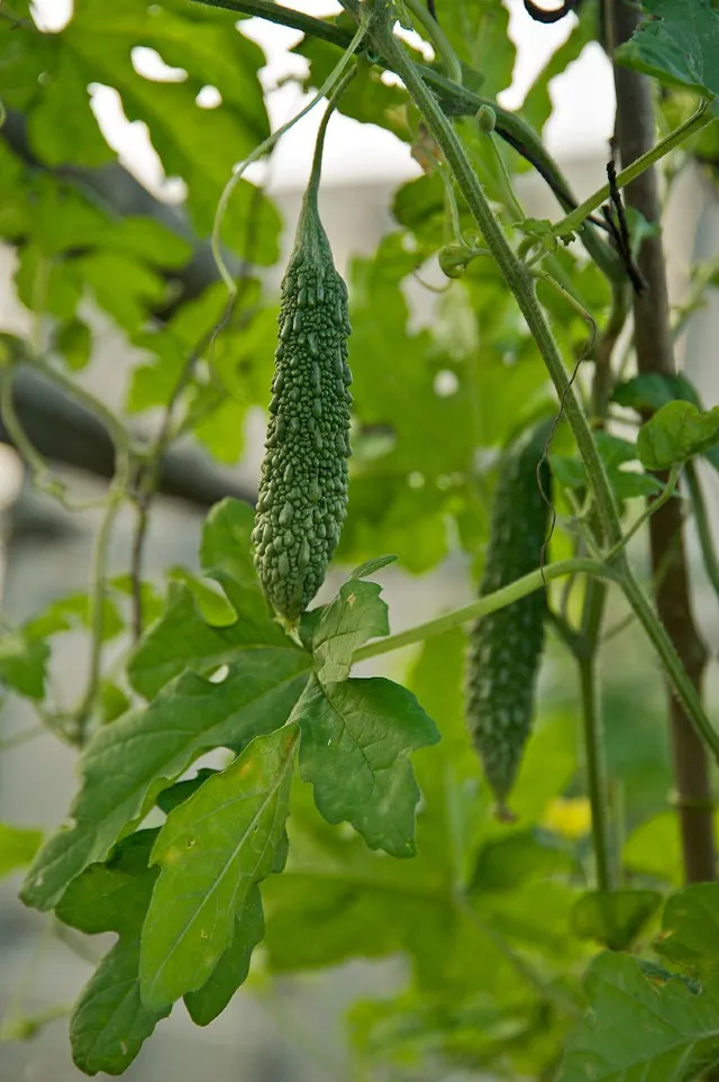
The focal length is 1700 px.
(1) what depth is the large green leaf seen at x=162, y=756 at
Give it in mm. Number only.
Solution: 537
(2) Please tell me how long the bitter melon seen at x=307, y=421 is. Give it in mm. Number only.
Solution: 144
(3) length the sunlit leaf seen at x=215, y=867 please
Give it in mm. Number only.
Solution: 85
